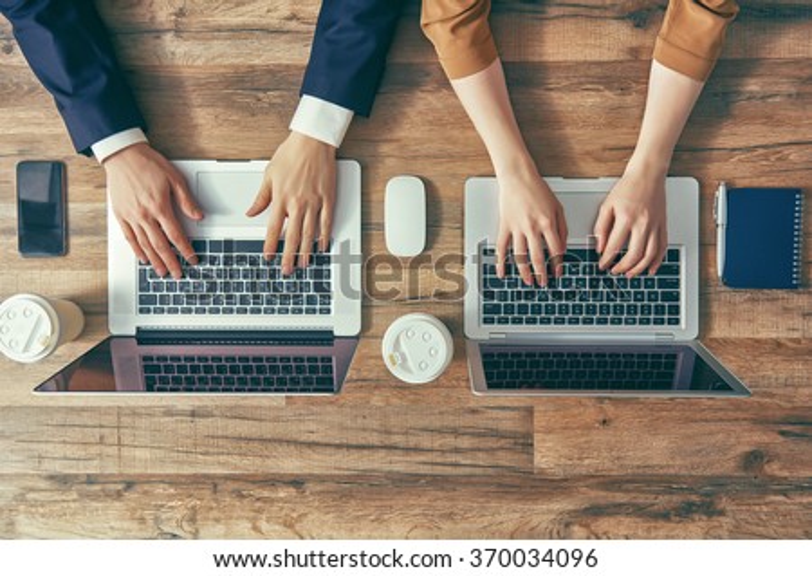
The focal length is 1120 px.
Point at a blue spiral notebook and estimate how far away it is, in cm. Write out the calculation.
Location: (760, 237)
Endpoints: (755, 188), (764, 288)
Span in the image = √((764 - 755)² + (288 - 188)²) = 100 px
True span ≈ 13.8 cm
Depth = focal length × true span / span in the image = 1120 × 13.8 / 100 = 154.6 cm
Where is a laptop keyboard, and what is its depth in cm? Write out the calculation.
Location: (581, 295)
Endpoints: (482, 295), (679, 295)
Span in the image = 679 - 482 = 197 px
True span ≈ 26.9 cm
Depth = focal length × true span / span in the image = 1120 × 26.9 / 197 = 152.9 cm
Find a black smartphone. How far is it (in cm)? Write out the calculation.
Location: (40, 208)
Endpoints: (38, 161), (42, 255)
Span in the image = √((42 - 38)² + (255 - 161)²) = 94 px
True span ≈ 13.3 cm
Depth = focal length × true span / span in the image = 1120 × 13.3 / 94 = 158.5 cm
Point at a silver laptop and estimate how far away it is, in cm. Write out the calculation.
Location: (231, 302)
Endpoints: (36, 389), (358, 251)
Span in the image = √((358 - 36)² + (389 - 251)²) = 350 px
True span ≈ 48.1 cm
Depth = focal length × true span / span in the image = 1120 × 48.1 / 350 = 153.9 cm
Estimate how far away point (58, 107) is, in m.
1.55
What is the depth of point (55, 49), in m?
1.51
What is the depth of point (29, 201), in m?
1.58
